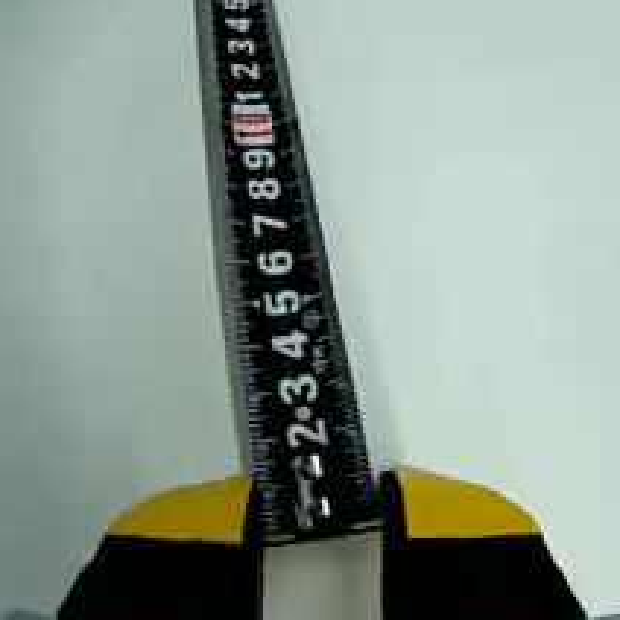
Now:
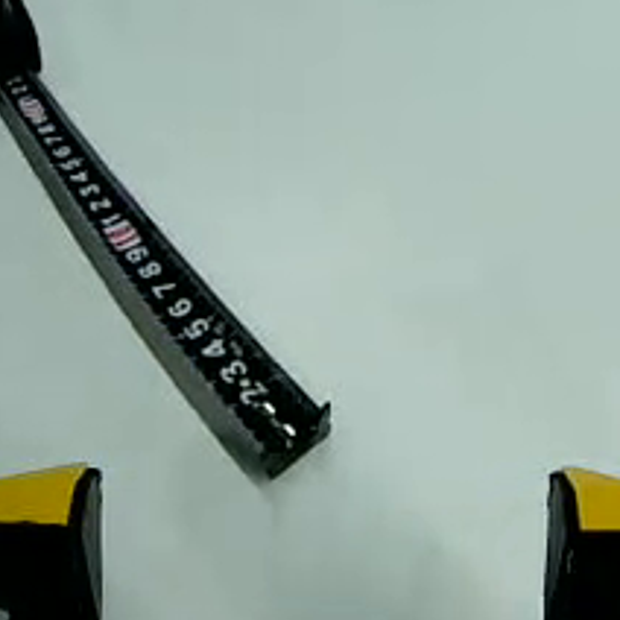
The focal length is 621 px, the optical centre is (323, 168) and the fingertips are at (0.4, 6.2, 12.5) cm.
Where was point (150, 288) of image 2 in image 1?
[251, 215]
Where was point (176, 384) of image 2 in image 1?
[227, 353]
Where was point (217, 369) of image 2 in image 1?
[279, 378]
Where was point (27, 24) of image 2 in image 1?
out of view
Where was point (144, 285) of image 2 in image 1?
[246, 208]
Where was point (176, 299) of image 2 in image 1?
[277, 247]
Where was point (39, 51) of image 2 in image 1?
out of view
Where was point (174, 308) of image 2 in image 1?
[267, 258]
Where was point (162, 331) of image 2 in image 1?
[237, 285]
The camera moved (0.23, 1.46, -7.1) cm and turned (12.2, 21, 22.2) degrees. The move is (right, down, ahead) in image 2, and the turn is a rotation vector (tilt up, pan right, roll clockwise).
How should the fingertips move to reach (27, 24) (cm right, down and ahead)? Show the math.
Same point in image 1: out of view, so can't triangulate
Estimated depth ≈ 28.2 cm
Right of the camera ≈ -14.9 cm
Down from the camera ≈ -7.2 cm
Offset = (right, down, depth) - fingertips = (-14.9, -7.2, 28.2) - (0.4, 6.2, 12.5) = (-15.3, -13.4, 15.7) cm
Is that point where the fingertips would close? no
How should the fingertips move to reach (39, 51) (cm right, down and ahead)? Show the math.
Same point in image 1: out of view, so can't triangulate
Estimated depth ≈ 29.0 cm
Right of the camera ≈ -14.5 cm
Down from the camera ≈ -6.0 cm
Offset = (right, down, depth) - fingertips = (-14.5, -6.0, 29.0) - (0.4, 6.2, 12.5) = (-14.9, -12.2, 16.5) cm
Is that point where the fingertips would close? no
